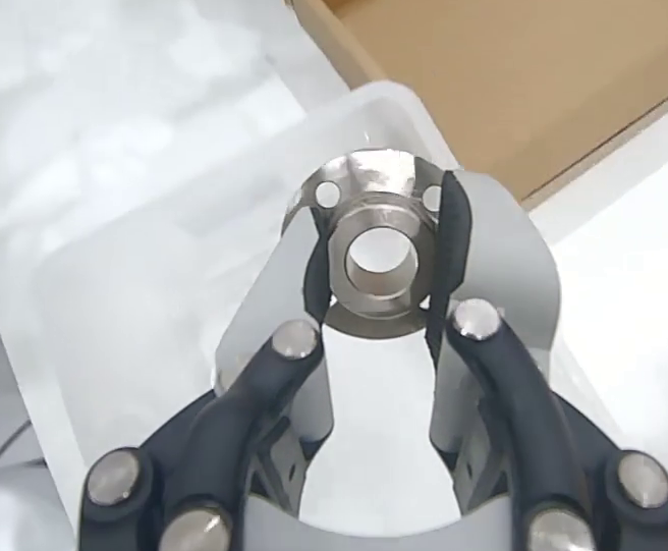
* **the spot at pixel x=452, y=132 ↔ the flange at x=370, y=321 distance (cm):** 20.3
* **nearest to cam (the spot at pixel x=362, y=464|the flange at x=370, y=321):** flange at x=370, y=321
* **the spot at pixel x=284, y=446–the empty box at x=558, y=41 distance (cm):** 30.7
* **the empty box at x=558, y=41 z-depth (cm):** 28.6
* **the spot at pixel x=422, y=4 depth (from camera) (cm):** 31.3
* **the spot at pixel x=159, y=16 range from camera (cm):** 36.2
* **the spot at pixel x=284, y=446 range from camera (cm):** 8.8
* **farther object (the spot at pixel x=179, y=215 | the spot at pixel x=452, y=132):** spot at pixel x=452, y=132
